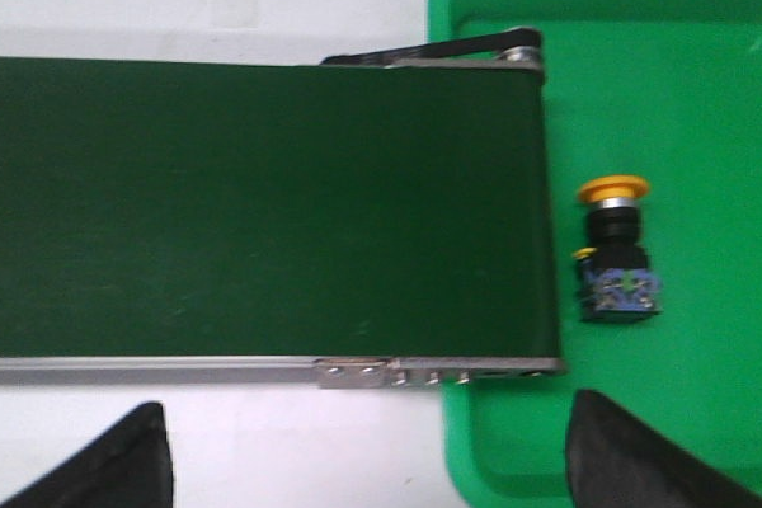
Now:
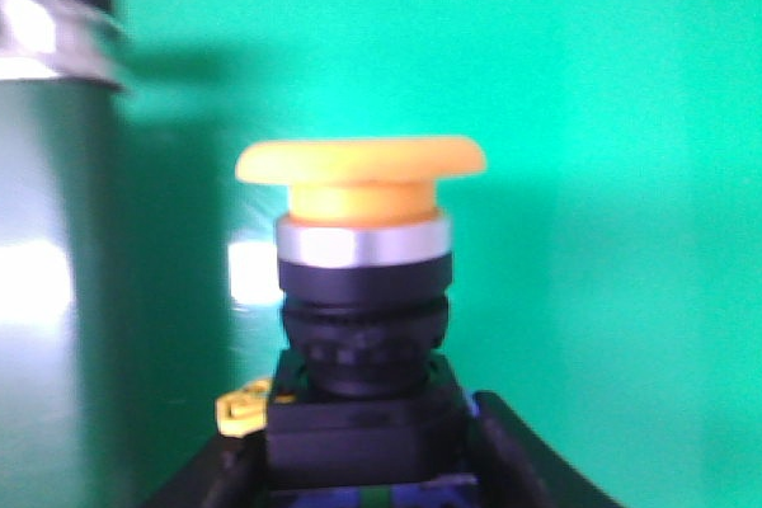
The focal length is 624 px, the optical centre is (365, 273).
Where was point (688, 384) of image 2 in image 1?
out of view
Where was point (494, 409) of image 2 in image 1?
on the gripper
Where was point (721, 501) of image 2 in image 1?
out of view
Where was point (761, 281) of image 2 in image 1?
out of view
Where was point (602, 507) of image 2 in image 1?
on the gripper
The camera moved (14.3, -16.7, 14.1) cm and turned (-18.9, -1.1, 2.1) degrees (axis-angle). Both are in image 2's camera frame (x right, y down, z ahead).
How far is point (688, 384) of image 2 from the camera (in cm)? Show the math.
Same point in image 1: out of view, so can't triangulate
Depth by eye ~ 20.3 cm
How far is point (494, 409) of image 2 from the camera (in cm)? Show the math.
Same point in image 1: it moves with the camera, so can't triangulate
Depth by eye ~ 10.5 cm
